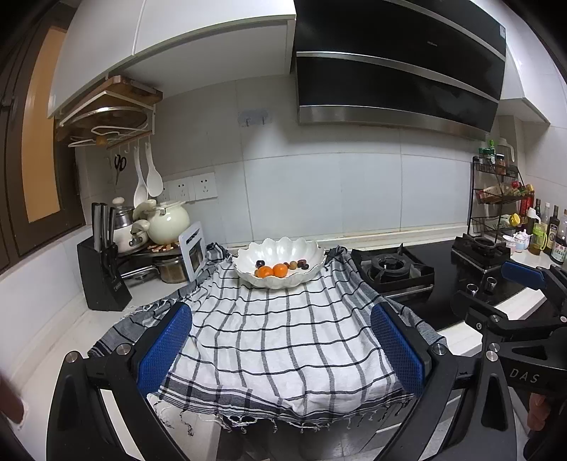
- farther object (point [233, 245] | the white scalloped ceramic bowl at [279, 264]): Point [233, 245]
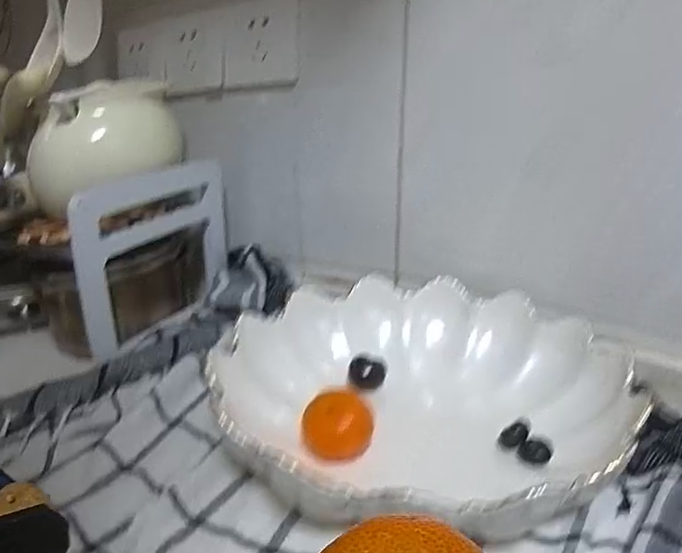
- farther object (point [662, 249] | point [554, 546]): Point [662, 249]
